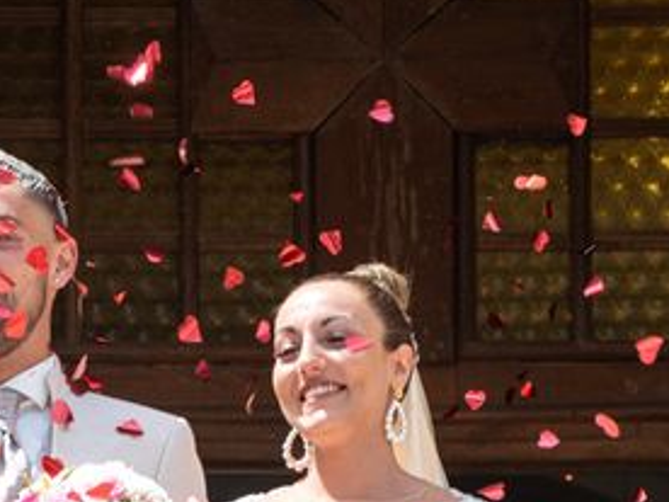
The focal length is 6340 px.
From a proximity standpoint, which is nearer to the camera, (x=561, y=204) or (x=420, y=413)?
(x=420, y=413)

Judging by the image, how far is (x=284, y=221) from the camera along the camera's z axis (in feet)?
49.3

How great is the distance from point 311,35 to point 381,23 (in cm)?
17

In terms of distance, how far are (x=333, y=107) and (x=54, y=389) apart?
5167mm

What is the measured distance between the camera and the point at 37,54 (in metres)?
15.1

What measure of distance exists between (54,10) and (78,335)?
788mm

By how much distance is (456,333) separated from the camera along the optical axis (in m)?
14.9

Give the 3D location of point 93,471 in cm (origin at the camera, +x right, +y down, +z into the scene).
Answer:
(-35, 32, 926)

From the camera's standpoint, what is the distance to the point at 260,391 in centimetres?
1499

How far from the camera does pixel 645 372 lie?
15.0 meters

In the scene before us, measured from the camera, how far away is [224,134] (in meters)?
15.0

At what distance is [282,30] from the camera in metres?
15.0

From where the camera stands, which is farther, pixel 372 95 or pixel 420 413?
pixel 372 95

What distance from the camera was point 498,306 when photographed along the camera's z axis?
49.5ft

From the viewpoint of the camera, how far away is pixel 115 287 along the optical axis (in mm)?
15078

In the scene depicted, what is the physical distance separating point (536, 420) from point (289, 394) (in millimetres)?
4720

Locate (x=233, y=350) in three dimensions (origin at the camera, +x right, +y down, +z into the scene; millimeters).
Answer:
(-238, 235, 15022)

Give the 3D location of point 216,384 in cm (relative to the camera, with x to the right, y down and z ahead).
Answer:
(-28, 31, 1498)

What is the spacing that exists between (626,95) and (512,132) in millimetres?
313

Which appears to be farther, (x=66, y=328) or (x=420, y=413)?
(x=66, y=328)

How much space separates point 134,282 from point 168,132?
0.37 metres
